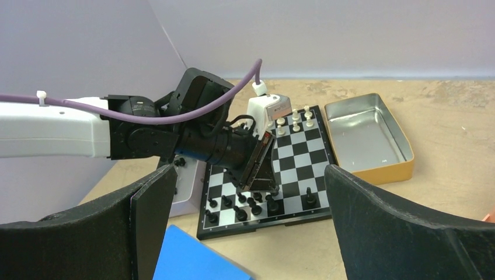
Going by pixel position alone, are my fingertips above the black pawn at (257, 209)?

Yes.

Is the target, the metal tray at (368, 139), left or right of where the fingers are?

Right, judging by the image.

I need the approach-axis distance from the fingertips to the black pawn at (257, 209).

113 mm from the fingertips.

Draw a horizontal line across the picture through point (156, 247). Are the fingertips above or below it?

In the picture, the fingertips are above point (156, 247).

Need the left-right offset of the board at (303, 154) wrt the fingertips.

It comes to 106 mm to the right.

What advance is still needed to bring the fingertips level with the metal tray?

240 mm forward.

